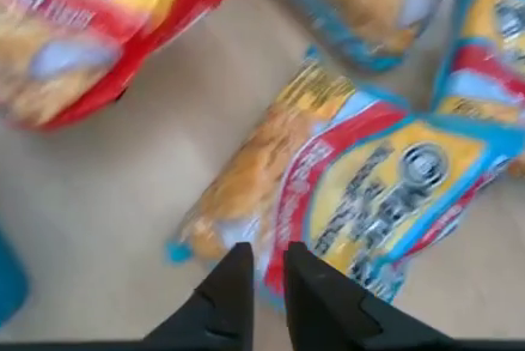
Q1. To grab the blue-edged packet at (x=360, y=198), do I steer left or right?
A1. right

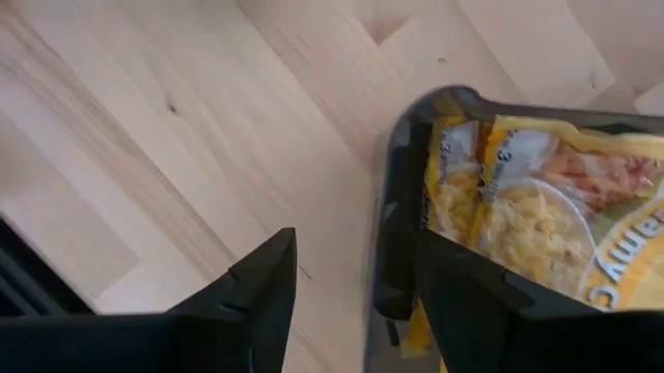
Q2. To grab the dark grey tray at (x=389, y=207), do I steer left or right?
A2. right

